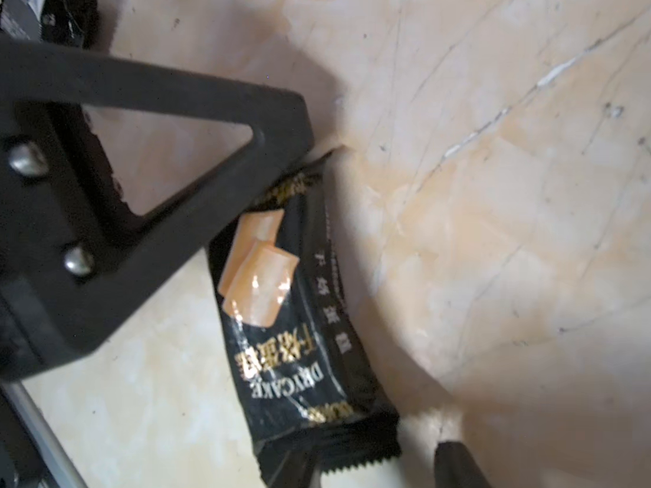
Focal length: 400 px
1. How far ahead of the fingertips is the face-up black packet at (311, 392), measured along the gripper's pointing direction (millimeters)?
17 millimeters
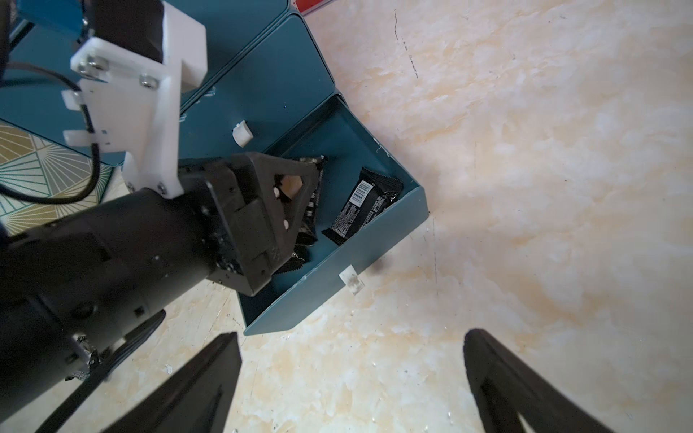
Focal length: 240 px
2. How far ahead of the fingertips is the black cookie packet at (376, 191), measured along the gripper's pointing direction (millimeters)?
176 millimeters
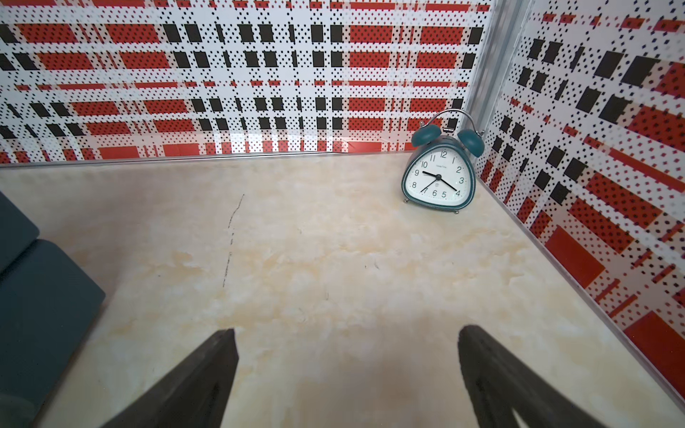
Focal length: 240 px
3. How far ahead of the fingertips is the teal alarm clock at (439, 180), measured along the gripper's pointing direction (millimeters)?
220 millimeters
